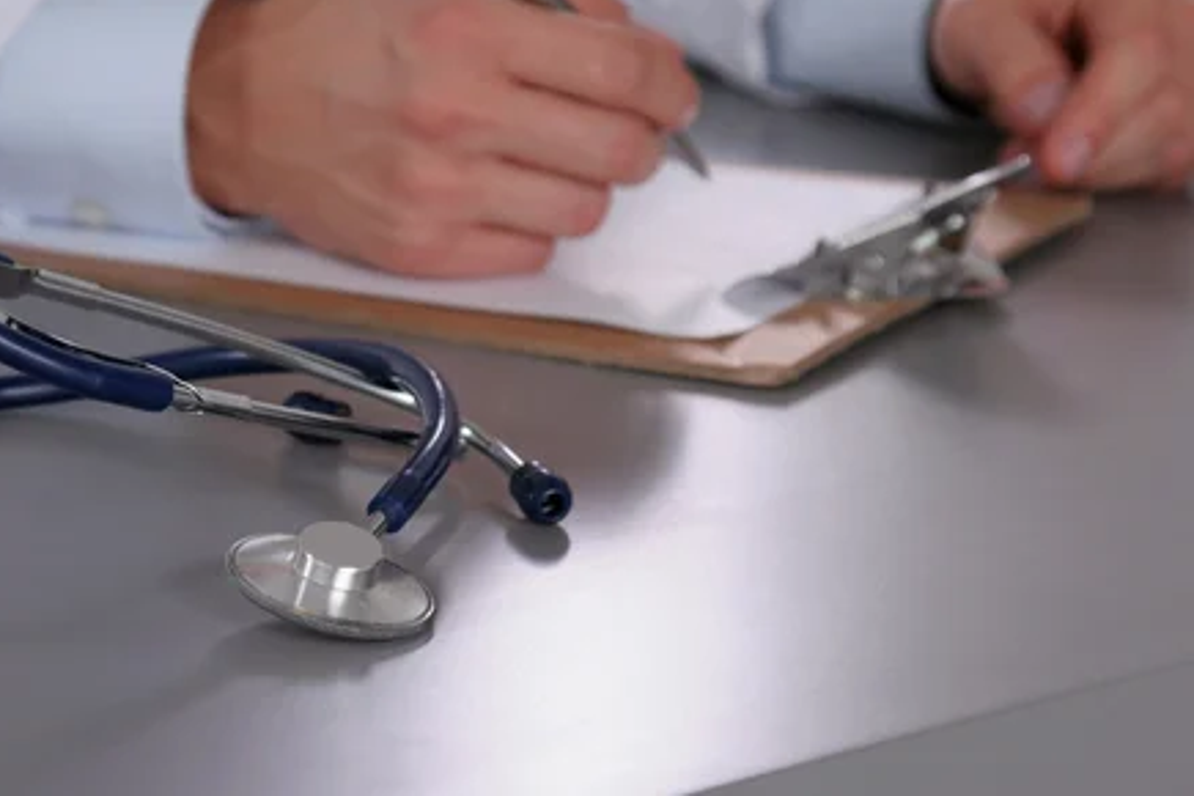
| further back: the stethoscope chest piece at pixel <333, 583> or point <215, 193> | point <215, 193> |
| further back: point <594, 536> or the metal clipboard clip at pixel <909, 248> | metal clipboard clip at pixel <909, 248> |
| further back: the stethoscope at pixel <149, 385> or the clipboard at pixel <736, 358> | clipboard |
| sensor-to-point <116, 599> distance (mm) | 662 |
